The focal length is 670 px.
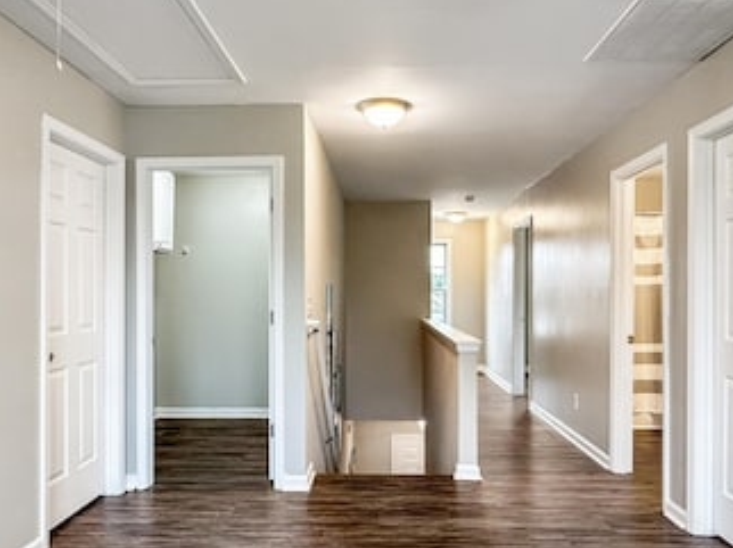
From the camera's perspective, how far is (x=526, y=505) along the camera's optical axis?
12.8ft

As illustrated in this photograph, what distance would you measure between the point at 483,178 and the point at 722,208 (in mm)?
3745

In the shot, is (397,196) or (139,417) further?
(397,196)

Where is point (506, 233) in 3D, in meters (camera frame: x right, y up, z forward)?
(2.02, 0.56, 9.67)

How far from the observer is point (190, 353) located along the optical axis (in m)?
6.96

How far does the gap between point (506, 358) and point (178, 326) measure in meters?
4.79

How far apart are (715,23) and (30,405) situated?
138 inches

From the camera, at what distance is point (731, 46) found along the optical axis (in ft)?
10.3

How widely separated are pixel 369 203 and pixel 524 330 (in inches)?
103

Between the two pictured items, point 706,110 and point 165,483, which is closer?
point 706,110

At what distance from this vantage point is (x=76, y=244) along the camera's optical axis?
12.2ft

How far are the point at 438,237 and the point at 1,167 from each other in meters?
8.91

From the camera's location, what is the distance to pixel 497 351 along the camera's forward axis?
10089 mm

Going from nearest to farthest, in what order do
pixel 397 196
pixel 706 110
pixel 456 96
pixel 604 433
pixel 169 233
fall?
pixel 706 110
pixel 456 96
pixel 604 433
pixel 169 233
pixel 397 196

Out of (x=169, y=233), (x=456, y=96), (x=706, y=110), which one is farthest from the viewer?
(x=169, y=233)

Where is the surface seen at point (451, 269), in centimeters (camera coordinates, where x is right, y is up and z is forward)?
(144, 4, 1130)

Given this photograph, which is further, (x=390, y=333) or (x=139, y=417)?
(x=390, y=333)

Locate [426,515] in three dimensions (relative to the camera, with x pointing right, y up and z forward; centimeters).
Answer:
(34, -139, 371)

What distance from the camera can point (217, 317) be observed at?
6.99 meters

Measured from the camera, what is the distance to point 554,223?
6.54m

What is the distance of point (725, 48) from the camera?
3213 mm

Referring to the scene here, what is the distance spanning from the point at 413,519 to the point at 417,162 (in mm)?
3458

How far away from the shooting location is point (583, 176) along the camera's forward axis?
553cm
